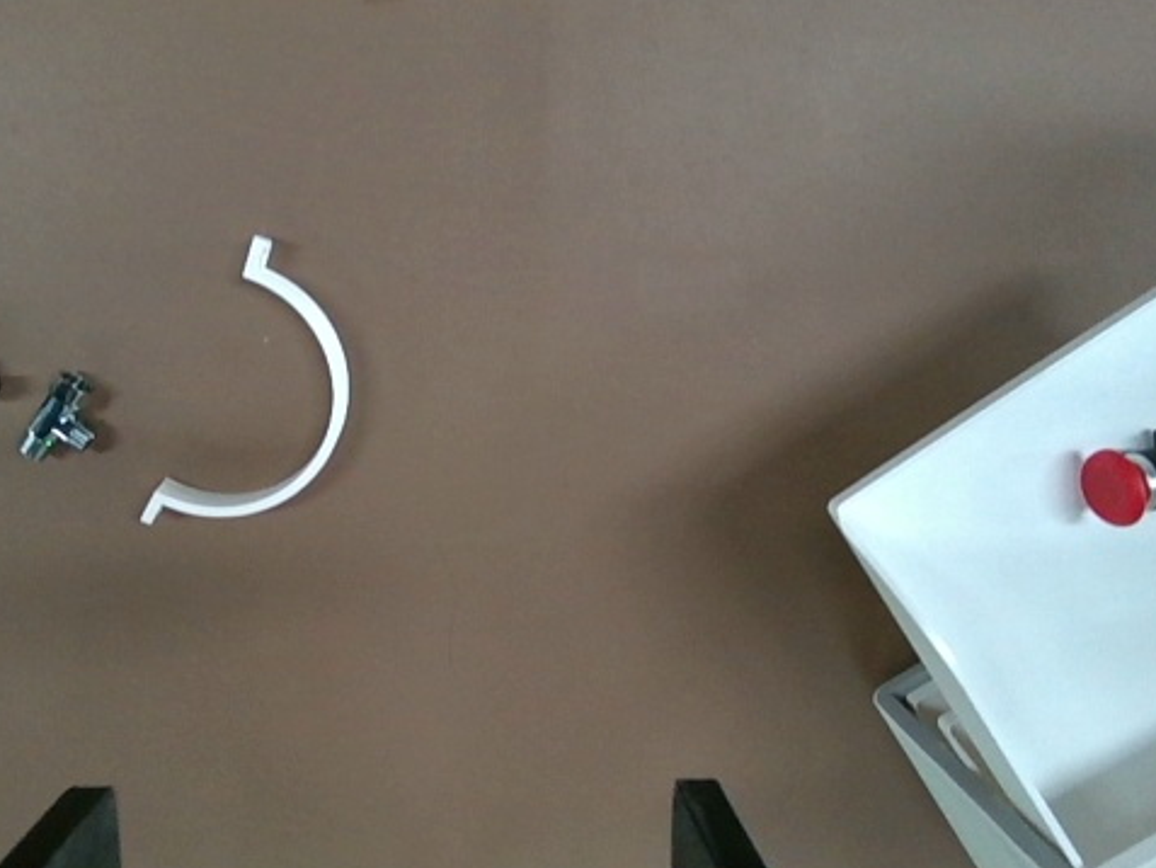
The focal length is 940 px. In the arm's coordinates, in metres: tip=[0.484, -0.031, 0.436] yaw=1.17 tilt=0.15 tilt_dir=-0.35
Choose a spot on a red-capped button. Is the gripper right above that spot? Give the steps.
Red-capped button: pixel (1118, 493)
Spot straight below the gripper: (438, 381)
Offset right in the image ≈ 0.329 m
Offset up in the image ≈ -0.034 m
Image right, in the arm's axes = (cos(yaw), sin(yaw)) = (cos(1.17), sin(1.17)) = (0.390, 0.921)
Image up, in the arm's axes = (-sin(yaw), cos(yaw)) = (-0.921, 0.390)
Move = offset right · image right + offset up · image up = 0.329 · (0.390, 0.921) + (-0.034) · (-0.921, 0.390) = (0.160, 0.290) m
Target = tip + move = (0.484, -0.031) + (0.160, 0.290) = (0.644, 0.259) m
Length of the move = √(0.160² + 0.290²) = 0.331 m
Lined up (within 0.02 m)? 0.331 ≥ 0.02, so no
